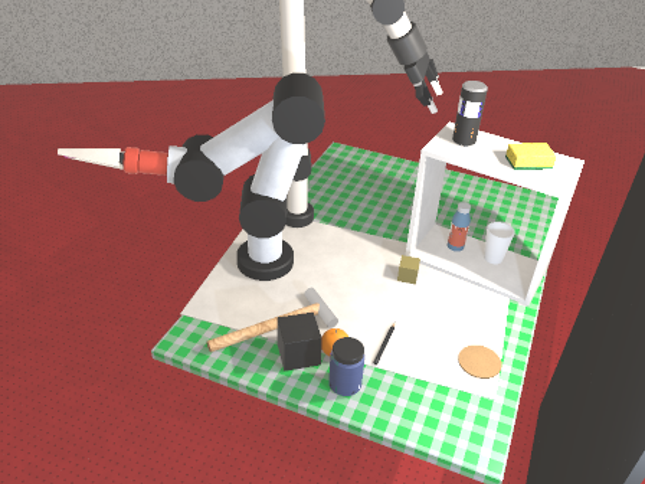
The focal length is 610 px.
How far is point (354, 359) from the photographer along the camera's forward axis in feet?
3.68

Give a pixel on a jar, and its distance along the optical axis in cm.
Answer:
[346,366], 113.0 cm

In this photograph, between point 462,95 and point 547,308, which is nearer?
point 462,95

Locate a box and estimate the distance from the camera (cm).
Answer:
[298, 340], 118.6 cm

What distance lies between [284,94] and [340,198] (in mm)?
575

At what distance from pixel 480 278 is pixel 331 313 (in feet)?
1.26

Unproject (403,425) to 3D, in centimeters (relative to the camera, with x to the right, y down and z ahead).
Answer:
(15.2, 34.2, 113.7)

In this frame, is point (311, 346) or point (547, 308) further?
point (547, 308)

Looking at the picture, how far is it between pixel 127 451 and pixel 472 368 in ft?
4.50

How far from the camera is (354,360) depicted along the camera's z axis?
112.3 cm

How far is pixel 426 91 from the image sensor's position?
4.576 feet

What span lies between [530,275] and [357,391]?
55.9 centimetres

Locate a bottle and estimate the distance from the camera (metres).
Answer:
(459, 228), 1.492 metres

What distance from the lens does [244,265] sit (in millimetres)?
1431

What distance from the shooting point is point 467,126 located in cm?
132.4

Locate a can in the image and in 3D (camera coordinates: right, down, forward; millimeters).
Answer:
(470,113), at (314, -273, 1305)

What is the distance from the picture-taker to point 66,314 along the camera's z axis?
2598 mm

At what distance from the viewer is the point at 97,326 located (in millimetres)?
2551

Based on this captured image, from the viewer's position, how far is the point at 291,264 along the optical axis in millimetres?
1462

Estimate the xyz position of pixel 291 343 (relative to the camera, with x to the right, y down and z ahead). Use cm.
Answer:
(-5.9, 19.6, 118.2)
